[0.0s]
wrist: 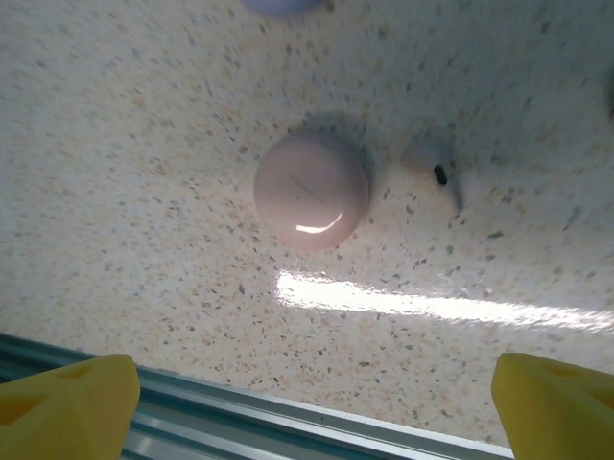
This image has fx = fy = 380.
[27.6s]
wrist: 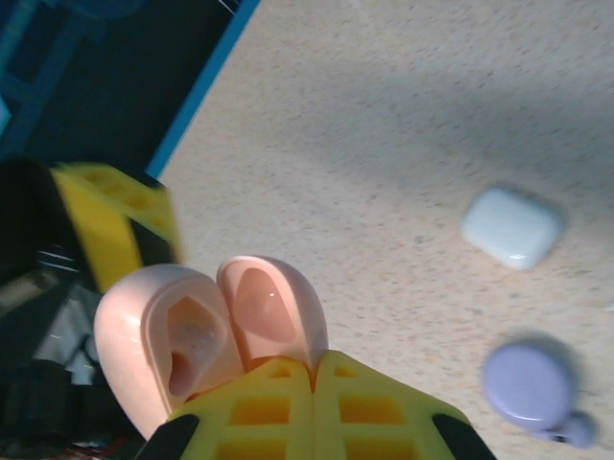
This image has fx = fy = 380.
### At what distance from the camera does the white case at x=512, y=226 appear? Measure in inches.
Approximately 9.8 inches

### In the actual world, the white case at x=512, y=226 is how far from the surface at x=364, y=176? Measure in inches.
Approximately 5.9 inches

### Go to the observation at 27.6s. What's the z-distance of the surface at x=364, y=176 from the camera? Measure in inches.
Approximately 14.3 inches

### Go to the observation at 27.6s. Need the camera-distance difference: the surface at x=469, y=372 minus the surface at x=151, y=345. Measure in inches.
Approximately 7.3 inches

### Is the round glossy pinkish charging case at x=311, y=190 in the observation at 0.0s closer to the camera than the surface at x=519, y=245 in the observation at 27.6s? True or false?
True

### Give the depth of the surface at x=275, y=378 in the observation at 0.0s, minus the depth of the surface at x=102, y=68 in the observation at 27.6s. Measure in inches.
-14.5 inches

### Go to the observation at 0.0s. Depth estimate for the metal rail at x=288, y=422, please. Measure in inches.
Approximately 8.2 inches

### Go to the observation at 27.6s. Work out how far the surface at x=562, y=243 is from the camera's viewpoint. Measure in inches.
Approximately 9.7 inches

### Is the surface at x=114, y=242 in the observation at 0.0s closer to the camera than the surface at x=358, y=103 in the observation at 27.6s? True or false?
True

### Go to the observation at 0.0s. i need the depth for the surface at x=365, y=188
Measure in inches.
Approximately 6.0 inches

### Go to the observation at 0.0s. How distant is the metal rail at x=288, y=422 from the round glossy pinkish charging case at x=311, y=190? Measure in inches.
Approximately 5.3 inches

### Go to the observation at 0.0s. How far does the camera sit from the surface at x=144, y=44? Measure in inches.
Approximately 7.3 inches

